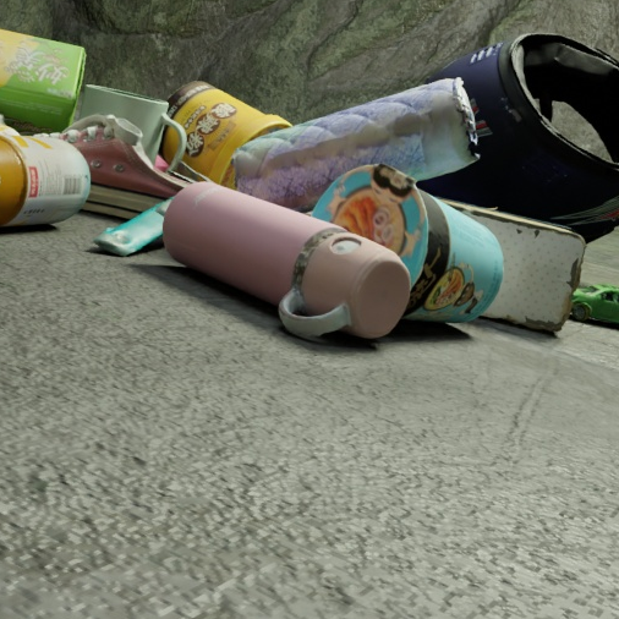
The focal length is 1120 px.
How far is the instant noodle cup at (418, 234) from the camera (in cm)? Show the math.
Edges: (354, 169), (482, 314)
Real size parallel to the image plane ≈ 13.9 cm
Apparent size = √((482 - 354)² + (314 - 169)²) = 193 px
Depth = focal length × real size / apparent size = 1120 × 13.9 / 193 = 80.7 cm
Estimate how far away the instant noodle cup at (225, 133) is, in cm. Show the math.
Edges: (187, 83), (286, 128)
Real size parallel to the image plane ≈ 11.3 cm
Apparent size = √((286 - 187)² + (128 - 83)²) = 109 px
Depth = focal length × real size / apparent size = 1120 × 11.3 / 109 = 116.1 cm
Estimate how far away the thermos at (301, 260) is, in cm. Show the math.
Edges: (164, 213), (403, 315)
Real size parallel to the image plane ≈ 17.5 cm
Apparent size = √((403 - 164)² + (315 - 213)²) = 260 px
Depth = focal length × real size / apparent size = 1120 × 17.5 / 260 = 75.4 cm
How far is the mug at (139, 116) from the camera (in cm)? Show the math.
Edges: (82, 89), (186, 147)
Real size parallel to the image plane ≈ 11.8 cm
Apparent size = √((186 - 82)² + (147 - 89)²) = 119 px
Depth = focal length × real size / apparent size = 1120 × 11.8 / 119 = 111.1 cm
